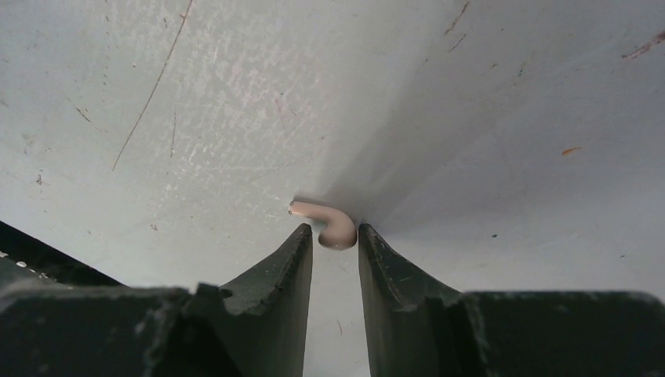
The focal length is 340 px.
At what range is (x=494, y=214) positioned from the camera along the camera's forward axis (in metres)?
0.134

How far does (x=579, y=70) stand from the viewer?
97 millimetres

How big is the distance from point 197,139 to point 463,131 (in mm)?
101

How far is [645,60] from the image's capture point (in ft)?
0.307

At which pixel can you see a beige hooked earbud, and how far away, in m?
(339, 231), 0.147 m

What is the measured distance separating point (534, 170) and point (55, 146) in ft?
0.656

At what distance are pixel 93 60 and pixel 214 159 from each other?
2.14 inches

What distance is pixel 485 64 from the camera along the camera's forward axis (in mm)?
101

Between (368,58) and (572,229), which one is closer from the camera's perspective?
(368,58)

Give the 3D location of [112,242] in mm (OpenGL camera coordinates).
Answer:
(-126, -30, -189)

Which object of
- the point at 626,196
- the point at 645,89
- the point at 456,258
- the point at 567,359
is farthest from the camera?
the point at 456,258

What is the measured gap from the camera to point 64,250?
0.665 feet

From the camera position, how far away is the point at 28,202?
0.179 m

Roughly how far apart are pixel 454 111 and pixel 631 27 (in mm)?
49

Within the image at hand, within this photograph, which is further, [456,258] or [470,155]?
[456,258]

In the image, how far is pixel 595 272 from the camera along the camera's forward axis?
143 mm

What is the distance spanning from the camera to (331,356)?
22.7cm

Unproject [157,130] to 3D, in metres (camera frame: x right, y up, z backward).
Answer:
(-0.072, 0.024, -0.136)
